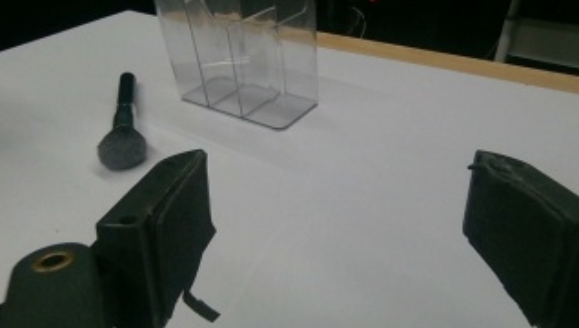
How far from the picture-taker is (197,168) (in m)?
0.094

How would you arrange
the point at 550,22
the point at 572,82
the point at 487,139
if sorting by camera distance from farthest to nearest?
the point at 550,22, the point at 572,82, the point at 487,139

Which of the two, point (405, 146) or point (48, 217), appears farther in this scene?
point (405, 146)

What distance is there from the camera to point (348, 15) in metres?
1.868

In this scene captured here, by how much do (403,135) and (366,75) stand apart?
116mm

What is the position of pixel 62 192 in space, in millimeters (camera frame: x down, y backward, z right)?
(20, -282, -158)

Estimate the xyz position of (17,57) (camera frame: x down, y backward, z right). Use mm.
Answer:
(-134, -511, -342)

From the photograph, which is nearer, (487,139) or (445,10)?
(487,139)

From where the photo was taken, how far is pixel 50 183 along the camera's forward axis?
0.958 feet

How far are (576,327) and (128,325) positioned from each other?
3.22 inches

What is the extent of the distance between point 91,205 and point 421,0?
153.1 cm

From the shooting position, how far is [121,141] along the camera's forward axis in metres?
0.291

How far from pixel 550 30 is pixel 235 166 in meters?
1.511

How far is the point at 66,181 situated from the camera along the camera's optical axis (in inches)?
11.50

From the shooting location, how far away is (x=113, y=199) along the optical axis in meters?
0.270

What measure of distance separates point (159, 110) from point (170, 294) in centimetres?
31.9

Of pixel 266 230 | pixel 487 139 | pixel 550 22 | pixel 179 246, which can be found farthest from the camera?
pixel 550 22

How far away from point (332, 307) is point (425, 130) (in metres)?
0.176

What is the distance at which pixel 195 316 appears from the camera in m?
0.195

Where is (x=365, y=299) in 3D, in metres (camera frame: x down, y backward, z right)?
(0.067, -0.194, 0.038)

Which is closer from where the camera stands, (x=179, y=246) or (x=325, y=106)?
(x=179, y=246)

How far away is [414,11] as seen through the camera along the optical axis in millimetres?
1554

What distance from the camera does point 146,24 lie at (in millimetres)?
592
